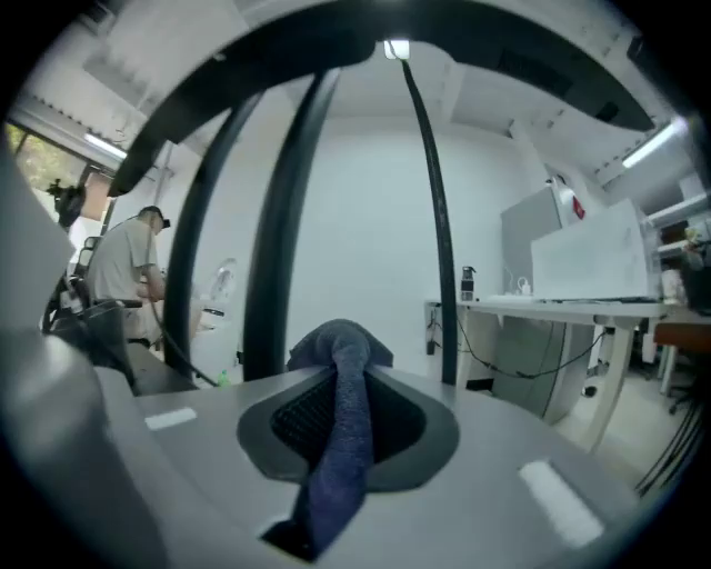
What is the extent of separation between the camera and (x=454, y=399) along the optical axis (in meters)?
0.056

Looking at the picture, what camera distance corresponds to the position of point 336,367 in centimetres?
9.7

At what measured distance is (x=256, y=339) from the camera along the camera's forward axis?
0.149 metres

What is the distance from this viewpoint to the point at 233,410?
44mm

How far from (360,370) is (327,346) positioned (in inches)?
1.03

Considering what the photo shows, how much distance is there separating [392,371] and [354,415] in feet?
0.107

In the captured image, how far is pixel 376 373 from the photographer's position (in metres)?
0.088

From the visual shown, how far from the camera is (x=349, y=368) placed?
93mm

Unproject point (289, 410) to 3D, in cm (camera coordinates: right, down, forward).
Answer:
(-2.7, 5.3, 5.5)

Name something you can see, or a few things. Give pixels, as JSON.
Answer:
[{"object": "cloth", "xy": [339, 446]}, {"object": "person", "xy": [123, 268]}]

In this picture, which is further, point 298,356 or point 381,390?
point 298,356

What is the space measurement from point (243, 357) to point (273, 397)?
0.126 meters

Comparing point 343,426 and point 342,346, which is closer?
point 343,426

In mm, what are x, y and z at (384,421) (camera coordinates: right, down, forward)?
(15, 74, 72)

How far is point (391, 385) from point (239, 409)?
0.067m

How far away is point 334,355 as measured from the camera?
9.9cm

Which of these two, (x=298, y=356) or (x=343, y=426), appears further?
(x=298, y=356)

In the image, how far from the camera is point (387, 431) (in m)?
0.069
